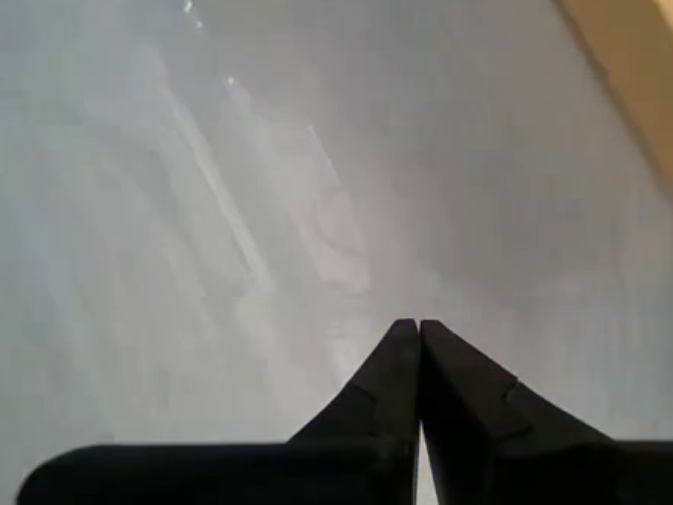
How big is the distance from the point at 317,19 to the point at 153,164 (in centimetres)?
11.6

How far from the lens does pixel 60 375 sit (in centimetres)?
27.4

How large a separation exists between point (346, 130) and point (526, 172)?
95 millimetres

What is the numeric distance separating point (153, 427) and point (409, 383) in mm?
233

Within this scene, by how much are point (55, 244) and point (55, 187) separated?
0.100 feet

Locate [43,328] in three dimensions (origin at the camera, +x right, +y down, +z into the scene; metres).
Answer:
(-0.156, 0.041, 0.276)

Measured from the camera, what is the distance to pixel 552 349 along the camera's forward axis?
243 mm

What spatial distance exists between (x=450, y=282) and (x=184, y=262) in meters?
0.140

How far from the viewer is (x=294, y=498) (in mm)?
35

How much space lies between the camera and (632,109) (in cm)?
22.8

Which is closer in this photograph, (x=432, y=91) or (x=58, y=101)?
(x=432, y=91)

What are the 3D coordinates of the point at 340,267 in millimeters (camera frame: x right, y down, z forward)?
(3, 8, 257)

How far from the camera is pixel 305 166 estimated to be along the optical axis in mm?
261

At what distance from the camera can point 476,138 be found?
0.250m

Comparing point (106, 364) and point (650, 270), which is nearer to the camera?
point (650, 270)

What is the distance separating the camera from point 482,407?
0.065m

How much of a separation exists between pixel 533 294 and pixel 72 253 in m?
0.243

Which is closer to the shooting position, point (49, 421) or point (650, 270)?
point (650, 270)

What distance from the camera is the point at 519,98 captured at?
24.8 centimetres

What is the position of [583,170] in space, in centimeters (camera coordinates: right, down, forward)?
(12.6, -4.2, 24.3)

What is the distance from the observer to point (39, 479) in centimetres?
3.7
